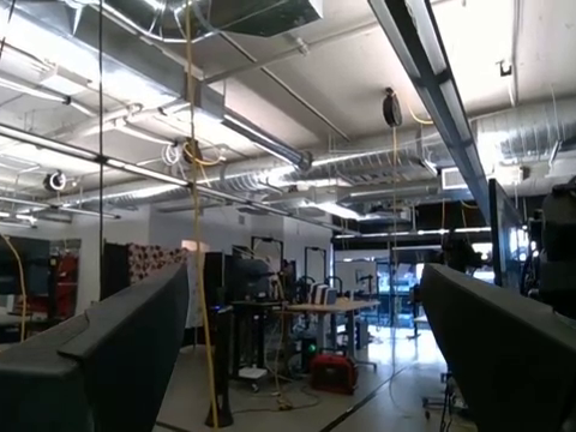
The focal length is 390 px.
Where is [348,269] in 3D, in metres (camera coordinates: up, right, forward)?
(-0.690, 0.772, 5.041)

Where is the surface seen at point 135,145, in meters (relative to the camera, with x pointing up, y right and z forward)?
(0.778, -1.702, 4.251)

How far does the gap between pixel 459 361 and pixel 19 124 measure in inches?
174.21

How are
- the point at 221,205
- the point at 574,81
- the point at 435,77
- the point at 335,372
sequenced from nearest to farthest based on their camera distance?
the point at 435,77
the point at 574,81
the point at 335,372
the point at 221,205

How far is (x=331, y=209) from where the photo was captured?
5210 mm

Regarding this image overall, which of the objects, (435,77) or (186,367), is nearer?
(435,77)

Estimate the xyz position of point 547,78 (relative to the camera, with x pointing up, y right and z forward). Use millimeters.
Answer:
(1024, 1933, 2958)

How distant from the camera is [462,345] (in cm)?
9.0

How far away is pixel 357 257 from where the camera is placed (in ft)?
16.576

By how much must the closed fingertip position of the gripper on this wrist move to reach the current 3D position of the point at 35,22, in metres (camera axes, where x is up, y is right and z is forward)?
(0.991, -1.273, 1.780)

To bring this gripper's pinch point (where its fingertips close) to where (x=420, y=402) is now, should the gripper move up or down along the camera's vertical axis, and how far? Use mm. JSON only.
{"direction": "down", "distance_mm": 1708}

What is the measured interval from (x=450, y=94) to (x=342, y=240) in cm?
291.7

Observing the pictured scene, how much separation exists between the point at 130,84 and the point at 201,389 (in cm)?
306.5

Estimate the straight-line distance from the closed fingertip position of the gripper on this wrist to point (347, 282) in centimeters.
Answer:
502.8

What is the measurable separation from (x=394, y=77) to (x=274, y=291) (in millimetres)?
2618

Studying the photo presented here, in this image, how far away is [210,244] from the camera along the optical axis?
5.047 metres

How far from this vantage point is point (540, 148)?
3.394m

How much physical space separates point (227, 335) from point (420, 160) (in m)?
2.513

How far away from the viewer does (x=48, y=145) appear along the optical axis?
10.826 ft

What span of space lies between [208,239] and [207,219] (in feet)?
0.918

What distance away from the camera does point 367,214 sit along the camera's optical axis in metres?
5.184

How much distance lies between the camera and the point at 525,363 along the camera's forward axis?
72 millimetres

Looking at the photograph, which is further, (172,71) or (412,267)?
(412,267)

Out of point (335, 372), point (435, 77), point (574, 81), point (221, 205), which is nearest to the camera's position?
point (435, 77)

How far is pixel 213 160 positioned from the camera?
4.706 metres

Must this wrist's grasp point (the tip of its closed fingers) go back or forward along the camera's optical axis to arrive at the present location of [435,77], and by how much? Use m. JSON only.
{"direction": "forward", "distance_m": 2.143}

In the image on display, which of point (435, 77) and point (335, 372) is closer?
point (435, 77)
